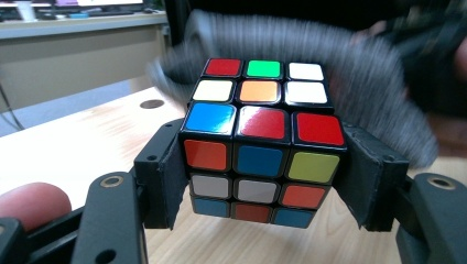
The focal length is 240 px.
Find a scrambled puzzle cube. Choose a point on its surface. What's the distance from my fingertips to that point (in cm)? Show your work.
Where the fingertips would meet: at (253, 147), depth ≈ 11.4 cm
Scrambled puzzle cube: at (262, 143), depth ≈ 8.4 cm
Forward = object depth - fingertip depth = 8.4 - 11.4 = -3.0 cm
Right of the fingertips ≈ 0.1 cm
Down from the fingertips ≈ -0.3 cm
Total distance = sqrt(forward^2 + right^2 + down^2) = sqrt((-3.0)^2 + 0.1^2 + (-0.3)^2) = 3.0 cm
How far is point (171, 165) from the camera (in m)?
0.081
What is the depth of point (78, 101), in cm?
148.3
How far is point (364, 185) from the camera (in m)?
0.077
